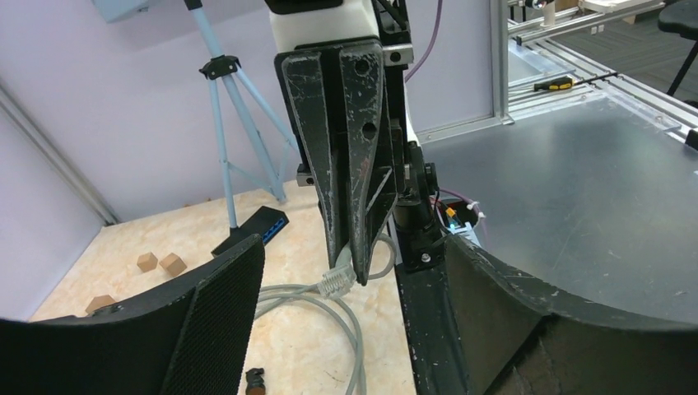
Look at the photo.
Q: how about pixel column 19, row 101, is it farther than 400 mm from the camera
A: yes
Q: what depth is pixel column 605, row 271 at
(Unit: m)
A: The camera is 0.448 m from pixel column 605, row 271.
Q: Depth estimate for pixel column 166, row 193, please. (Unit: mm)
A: The camera is 922 mm from pixel column 166, row 193.
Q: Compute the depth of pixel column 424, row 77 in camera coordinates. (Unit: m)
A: The depth is 0.766 m.
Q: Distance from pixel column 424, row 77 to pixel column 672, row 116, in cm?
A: Around 46.9 cm.
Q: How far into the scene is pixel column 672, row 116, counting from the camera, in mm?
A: Approximately 655 mm.
